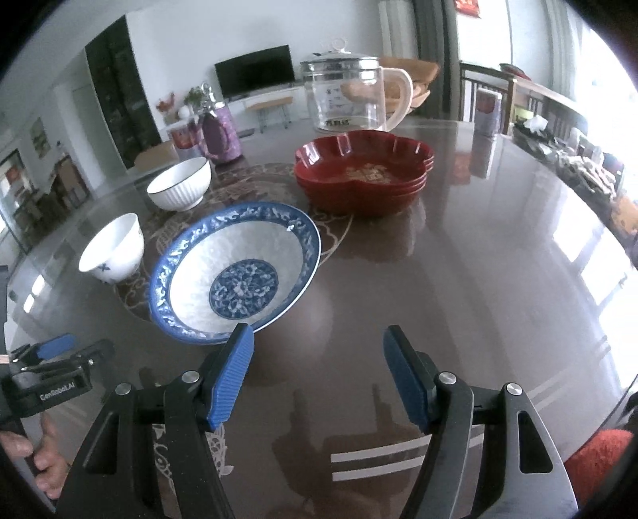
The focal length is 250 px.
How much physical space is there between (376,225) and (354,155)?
144 millimetres

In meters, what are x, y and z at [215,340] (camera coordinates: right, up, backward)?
(-0.061, -0.047, -0.138)

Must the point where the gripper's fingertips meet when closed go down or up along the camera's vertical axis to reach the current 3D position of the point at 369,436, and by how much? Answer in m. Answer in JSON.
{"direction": "down", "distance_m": 0.075}

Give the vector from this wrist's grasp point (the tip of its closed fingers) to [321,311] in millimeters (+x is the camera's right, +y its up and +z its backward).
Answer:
(4, -3, -71)

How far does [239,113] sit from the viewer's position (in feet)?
7.704

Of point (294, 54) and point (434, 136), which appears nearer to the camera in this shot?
point (434, 136)

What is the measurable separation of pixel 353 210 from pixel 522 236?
21.5 centimetres

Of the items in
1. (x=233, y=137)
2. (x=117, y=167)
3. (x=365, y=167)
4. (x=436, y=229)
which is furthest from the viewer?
(x=117, y=167)

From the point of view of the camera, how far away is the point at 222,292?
0.217 meters

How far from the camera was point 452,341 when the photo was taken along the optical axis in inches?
6.35

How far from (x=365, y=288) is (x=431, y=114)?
264.3cm

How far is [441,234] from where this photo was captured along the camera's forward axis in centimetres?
23.9

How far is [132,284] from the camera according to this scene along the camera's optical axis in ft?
0.849

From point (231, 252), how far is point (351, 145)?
0.789 feet

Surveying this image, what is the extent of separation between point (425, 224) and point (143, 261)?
36.9 centimetres

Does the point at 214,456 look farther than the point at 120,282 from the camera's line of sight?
No

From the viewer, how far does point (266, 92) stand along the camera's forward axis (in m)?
2.284

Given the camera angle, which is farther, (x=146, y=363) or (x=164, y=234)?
(x=164, y=234)

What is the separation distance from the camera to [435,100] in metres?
1.861

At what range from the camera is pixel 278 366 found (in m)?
0.171

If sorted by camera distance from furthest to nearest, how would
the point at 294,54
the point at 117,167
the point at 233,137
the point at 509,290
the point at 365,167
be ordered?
the point at 117,167
the point at 294,54
the point at 233,137
the point at 365,167
the point at 509,290

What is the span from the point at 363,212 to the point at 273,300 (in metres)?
0.141

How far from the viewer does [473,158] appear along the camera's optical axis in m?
0.360

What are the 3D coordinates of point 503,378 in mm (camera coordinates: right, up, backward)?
(141, -86, -129)

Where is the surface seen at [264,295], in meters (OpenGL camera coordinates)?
(-0.044, -0.027, -0.208)

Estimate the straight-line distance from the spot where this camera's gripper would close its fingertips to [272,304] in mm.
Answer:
77

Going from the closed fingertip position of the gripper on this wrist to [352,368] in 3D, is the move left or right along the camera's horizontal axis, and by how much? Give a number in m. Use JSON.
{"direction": "right", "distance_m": 0.025}
